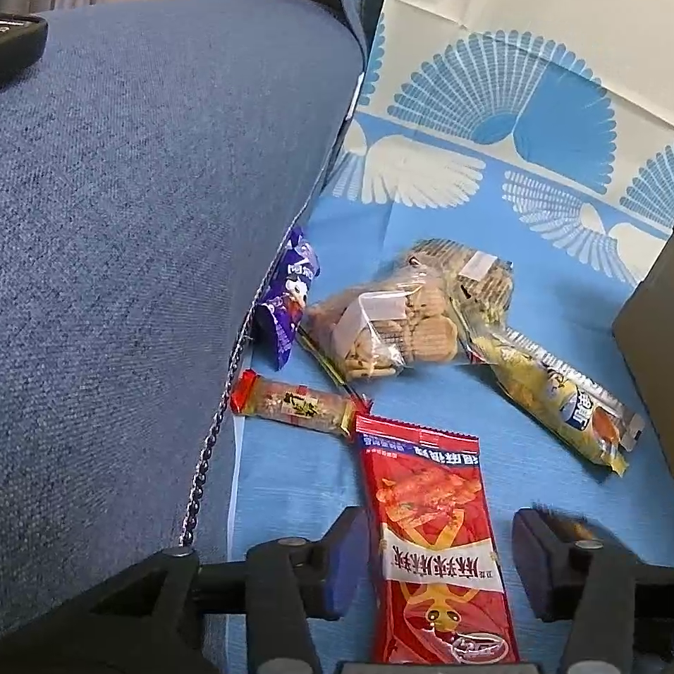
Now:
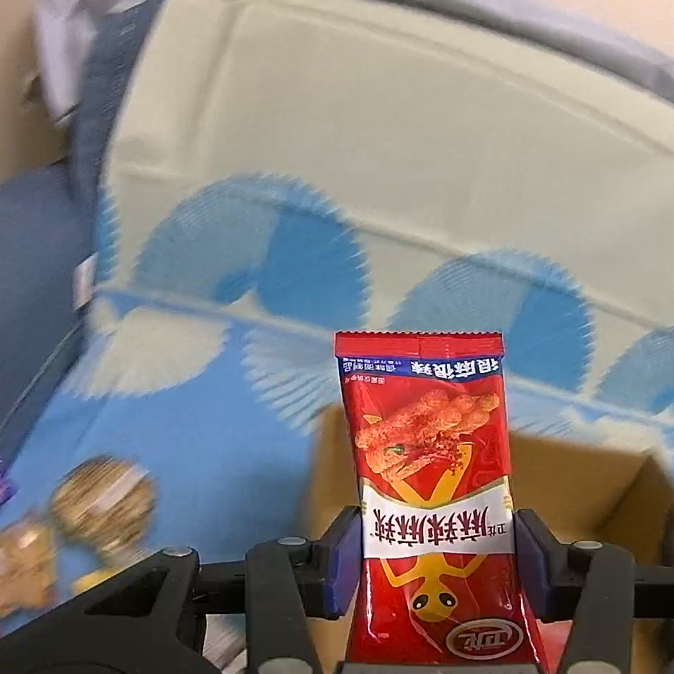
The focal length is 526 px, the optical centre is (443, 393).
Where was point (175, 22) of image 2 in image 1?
out of view
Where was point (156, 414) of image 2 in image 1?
[444, 225]
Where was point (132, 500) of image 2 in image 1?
[497, 276]
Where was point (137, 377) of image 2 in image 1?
[409, 193]
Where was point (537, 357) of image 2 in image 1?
out of view
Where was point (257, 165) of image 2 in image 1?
[530, 25]
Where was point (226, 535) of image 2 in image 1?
[562, 327]
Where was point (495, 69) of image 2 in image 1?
out of view
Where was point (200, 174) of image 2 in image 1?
[475, 22]
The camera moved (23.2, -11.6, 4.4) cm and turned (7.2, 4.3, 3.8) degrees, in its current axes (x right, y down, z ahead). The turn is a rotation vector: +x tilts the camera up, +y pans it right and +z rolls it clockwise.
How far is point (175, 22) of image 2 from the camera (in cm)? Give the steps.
Match in image 1: out of view, so can't triangulate
Estimated depth ≈ 40.8 cm
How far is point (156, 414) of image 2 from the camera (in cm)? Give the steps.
Match in image 1: (444, 225)
Lens distortion: too large to triangulate
Estimated depth ≈ 45.0 cm
